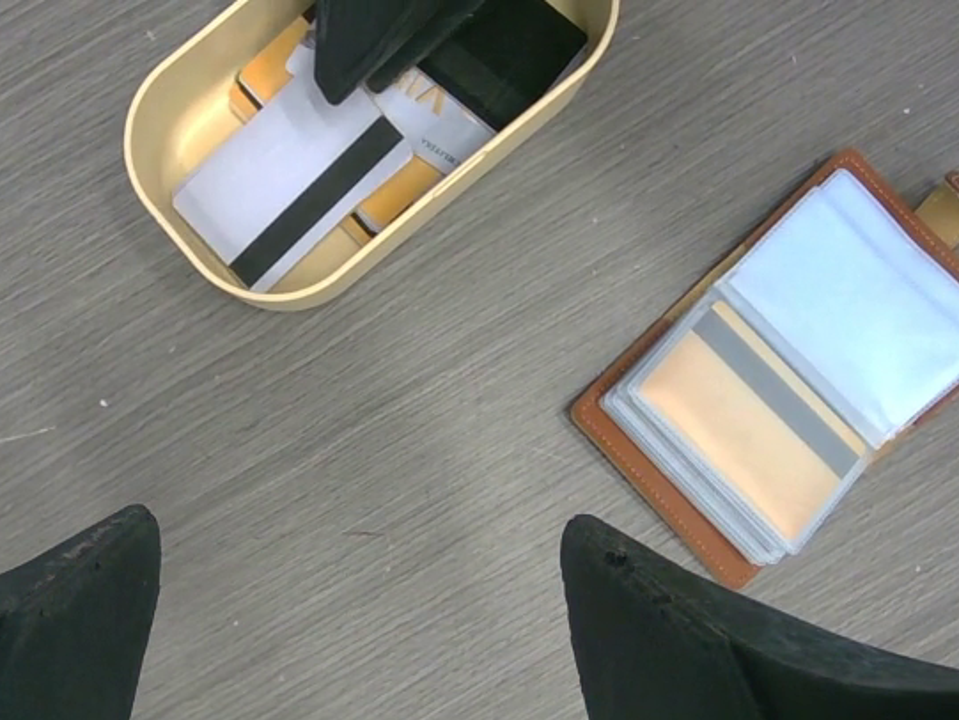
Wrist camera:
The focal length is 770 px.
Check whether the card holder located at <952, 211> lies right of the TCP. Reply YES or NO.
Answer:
YES
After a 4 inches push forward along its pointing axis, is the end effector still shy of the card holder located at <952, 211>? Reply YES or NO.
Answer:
YES
